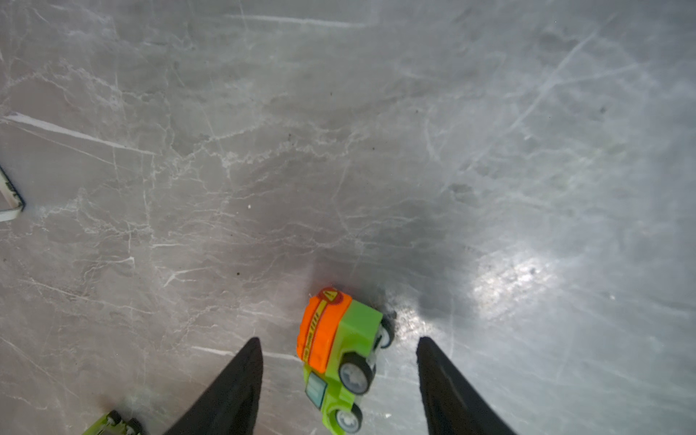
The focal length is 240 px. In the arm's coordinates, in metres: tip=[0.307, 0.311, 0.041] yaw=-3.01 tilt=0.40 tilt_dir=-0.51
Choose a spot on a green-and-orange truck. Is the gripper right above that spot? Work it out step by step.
Green-and-orange truck: at (339, 339)
Going straight down, the gripper lands at: (338, 346)
Error right in the picture: about 0.000 m
Error up in the picture: about 0.002 m
Picture right, in the arm's axes = (cos(yaw), sin(yaw)) = (cos(-3.01), sin(-3.01)) = (-0.991, -0.131)
Picture up, in the arm's axes = (-sin(yaw), cos(yaw)) = (0.131, -0.991)
Move = error right * picture right + error up * picture up = 0.000 * (-0.991, -0.131) + 0.002 * (0.131, -0.991) = (0.000, -0.002) m
New position = tip + move = (0.307, 0.311) + (0.000, -0.002) = (0.307, 0.309) m
Distance to move = sqrt(0.000^2 + (-0.002)^2) = 0.002 m
Lined up (within 0.02 m)? 0.002 < 0.02, so yes
